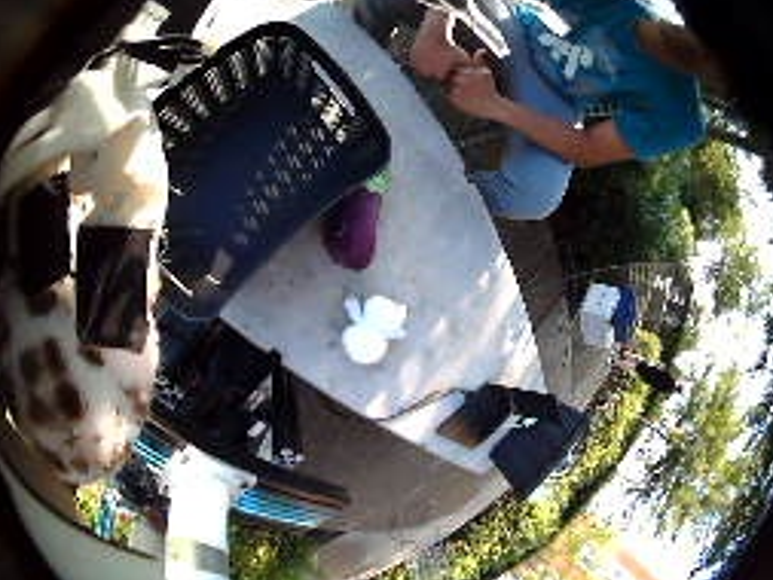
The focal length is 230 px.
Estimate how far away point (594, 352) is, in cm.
246.6
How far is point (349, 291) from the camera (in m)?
0.450
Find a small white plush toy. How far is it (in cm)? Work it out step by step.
Position in the image: (377, 319)
Edge pixels: (374, 297), (374, 361)
Apparent size = 361 - 297 = 64 px
True size ~ 12.2 cm
Distance from the camera = focal length * true size / apparent size = 230 * 12.2 / 64 = 43.8 cm
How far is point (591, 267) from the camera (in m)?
1.402
